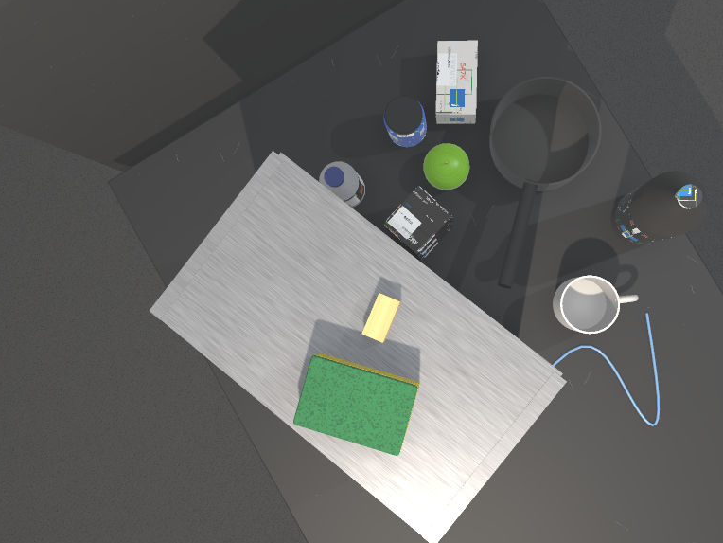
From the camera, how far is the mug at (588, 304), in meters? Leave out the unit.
1.38
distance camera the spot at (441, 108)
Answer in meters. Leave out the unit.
1.35
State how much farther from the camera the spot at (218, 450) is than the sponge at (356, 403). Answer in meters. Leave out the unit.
1.55
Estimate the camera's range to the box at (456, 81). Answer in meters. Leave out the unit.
1.35
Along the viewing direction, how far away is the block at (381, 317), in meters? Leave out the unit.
0.77
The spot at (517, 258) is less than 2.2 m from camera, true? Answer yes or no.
yes
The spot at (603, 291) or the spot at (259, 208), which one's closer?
spot at (259, 208)
